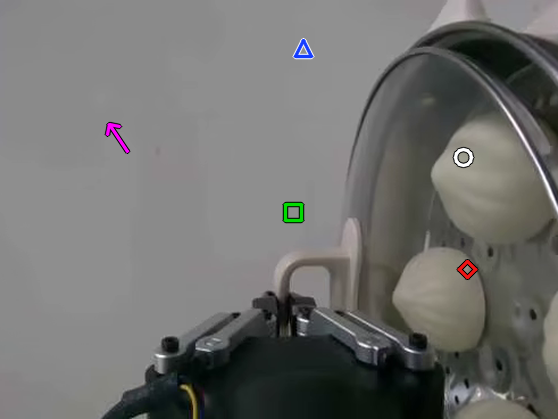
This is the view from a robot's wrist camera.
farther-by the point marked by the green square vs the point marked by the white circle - 319 mm
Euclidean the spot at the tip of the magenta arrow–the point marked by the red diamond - 478 mm
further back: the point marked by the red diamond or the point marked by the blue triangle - The point marked by the blue triangle
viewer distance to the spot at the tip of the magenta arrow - 518 mm
